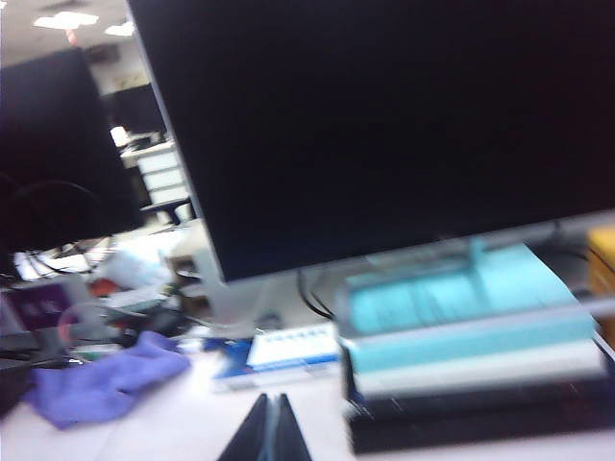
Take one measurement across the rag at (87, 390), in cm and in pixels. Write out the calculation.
Real size: about 23.2 cm
Edge pixels: (34, 409), (184, 356)
Apparent size = sqrt((184 - 34)^2 + (409 - 356)^2) = 159 px
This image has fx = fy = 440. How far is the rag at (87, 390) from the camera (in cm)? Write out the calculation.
Distance from the camera = focal length * real size / apparent size = 440 * 23.2 / 159 = 64.2 cm
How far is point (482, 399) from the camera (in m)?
0.451
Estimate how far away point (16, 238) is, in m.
0.836
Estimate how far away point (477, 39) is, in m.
0.415
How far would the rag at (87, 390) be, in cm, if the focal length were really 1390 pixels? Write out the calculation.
Distance from the camera = focal length * real size / apparent size = 1390 * 23.2 / 159 = 202.8 cm
